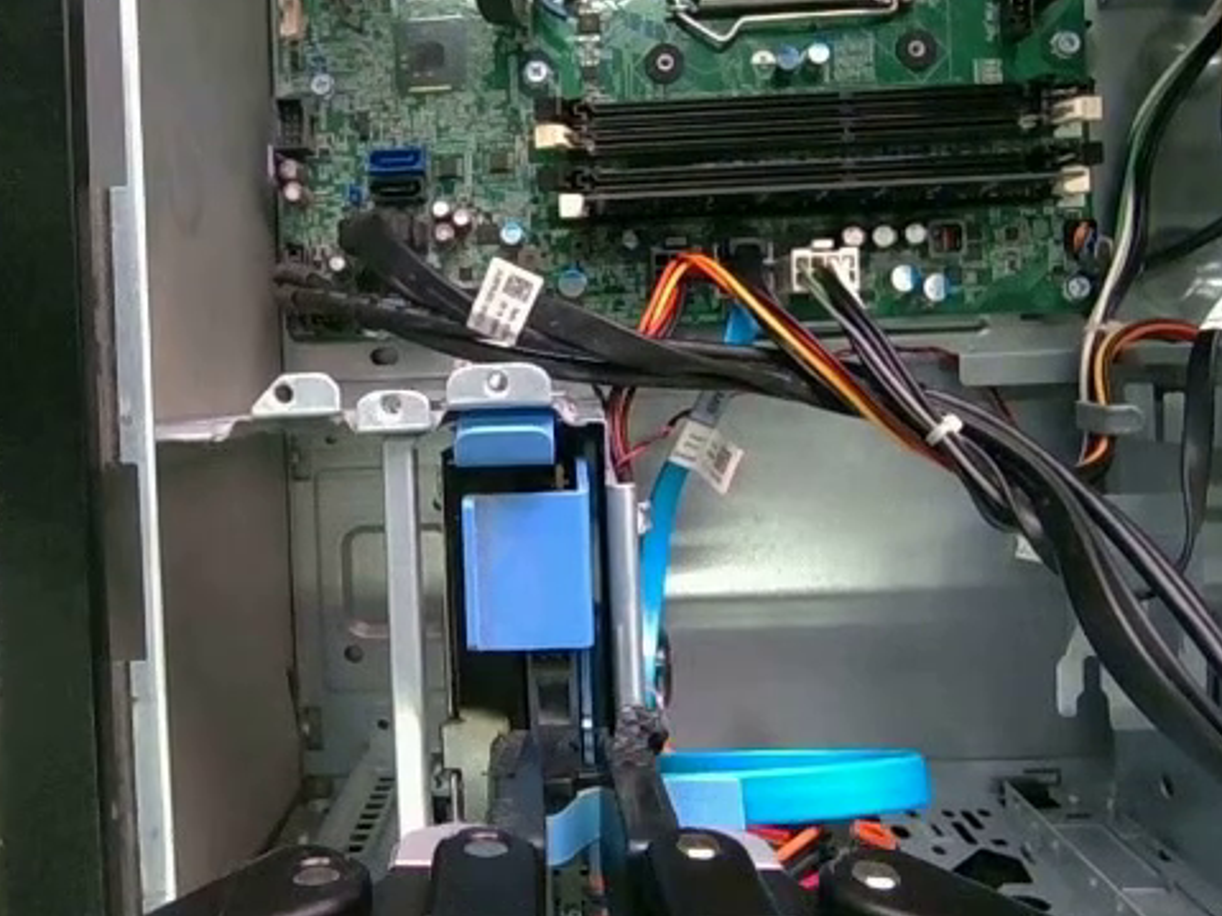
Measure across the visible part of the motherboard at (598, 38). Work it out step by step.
Physical size: about 24.2 cm
Edges: (276, 38), (1085, 38)
Apparent size = 1085 - 276 = 809 px
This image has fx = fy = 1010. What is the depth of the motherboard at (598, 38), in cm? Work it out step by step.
Distance from the camera = focal length * physical size / apparent size = 1010 * 24.2 / 809 = 30.2 cm
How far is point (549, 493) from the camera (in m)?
0.170
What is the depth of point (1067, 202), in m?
0.297
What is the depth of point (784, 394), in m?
0.255
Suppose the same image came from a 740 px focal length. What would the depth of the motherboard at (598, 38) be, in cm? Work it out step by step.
Distance from the camera = focal length * physical size / apparent size = 740 * 24.2 / 809 = 22.1 cm
